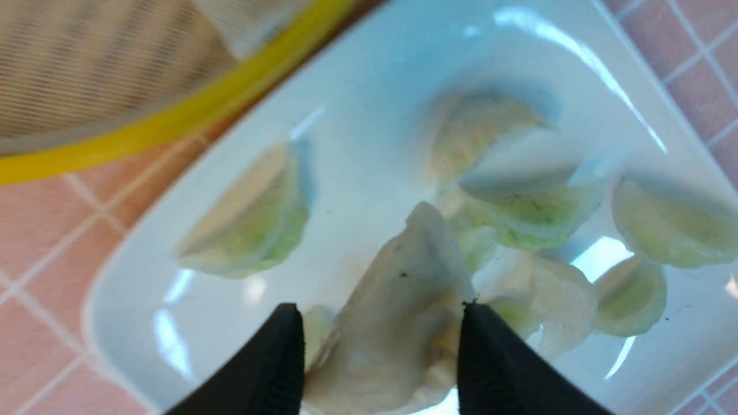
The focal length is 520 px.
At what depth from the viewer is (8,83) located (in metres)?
0.16

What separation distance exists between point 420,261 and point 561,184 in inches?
5.25

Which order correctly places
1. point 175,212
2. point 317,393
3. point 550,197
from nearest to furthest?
point 317,393
point 175,212
point 550,197

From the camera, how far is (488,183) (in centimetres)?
21.8

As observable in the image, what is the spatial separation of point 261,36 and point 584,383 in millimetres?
214

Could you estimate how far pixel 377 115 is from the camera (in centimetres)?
21.0

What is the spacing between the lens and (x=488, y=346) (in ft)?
0.31

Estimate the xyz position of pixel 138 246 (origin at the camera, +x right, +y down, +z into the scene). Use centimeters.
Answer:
(-8.4, 1.2, 18.7)

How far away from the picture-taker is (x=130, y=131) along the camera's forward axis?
0.470 ft

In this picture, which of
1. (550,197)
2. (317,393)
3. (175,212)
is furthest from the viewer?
(550,197)

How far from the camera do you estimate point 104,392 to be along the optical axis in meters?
0.22

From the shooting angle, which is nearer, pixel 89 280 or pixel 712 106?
pixel 89 280

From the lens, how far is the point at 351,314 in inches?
4.44

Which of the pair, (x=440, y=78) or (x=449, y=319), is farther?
(x=440, y=78)

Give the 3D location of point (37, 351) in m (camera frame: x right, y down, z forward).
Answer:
(-0.134, 0.055, 0.209)

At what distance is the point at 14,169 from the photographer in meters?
0.14

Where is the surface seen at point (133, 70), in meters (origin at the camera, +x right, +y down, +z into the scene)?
(-0.075, -0.045, 0.165)

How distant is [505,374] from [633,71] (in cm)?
17.9

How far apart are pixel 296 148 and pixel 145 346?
95 millimetres

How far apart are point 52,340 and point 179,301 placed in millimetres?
56

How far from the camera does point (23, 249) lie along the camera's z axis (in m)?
0.20

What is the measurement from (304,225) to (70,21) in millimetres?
102
